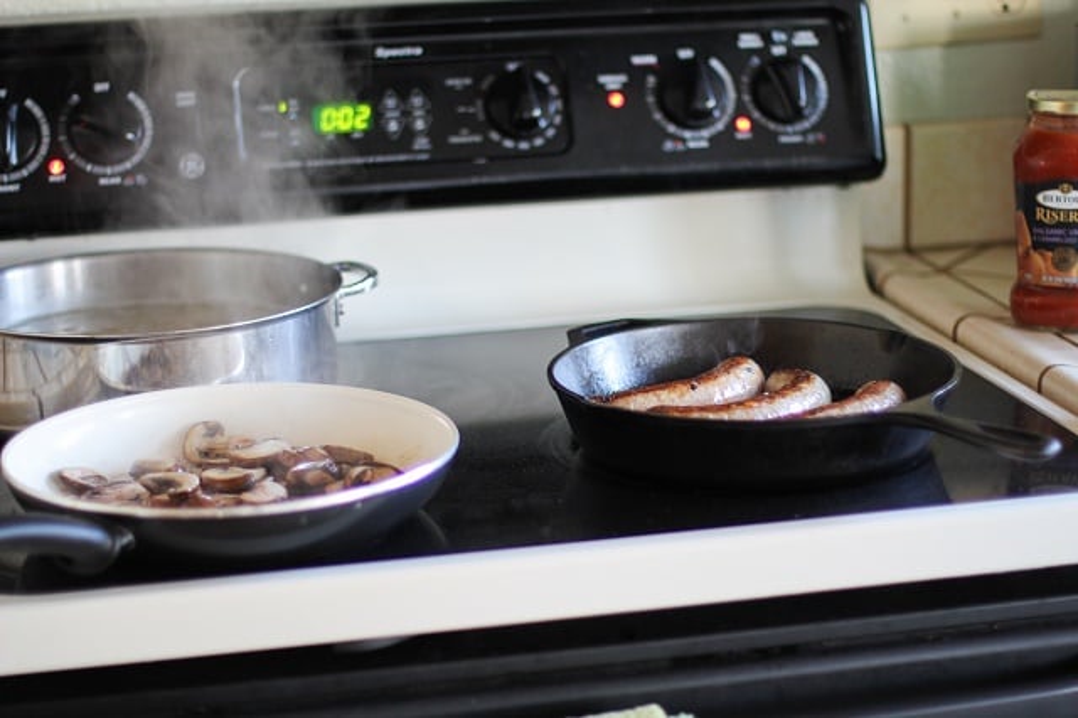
- I want to know how far the browned sausage at pixel 767,403 is from the cast iron skillet handle at pixel 982,435. Round it.
- About 0.2 metres.
- In this image, which is closer: the cast iron skillet handle at pixel 982,435 or the control knob at pixel 106,130?
- The cast iron skillet handle.
- Estimate the distance between the camera and the browned sausage at pixel 767,403. Round it.
- About 1.4 metres.
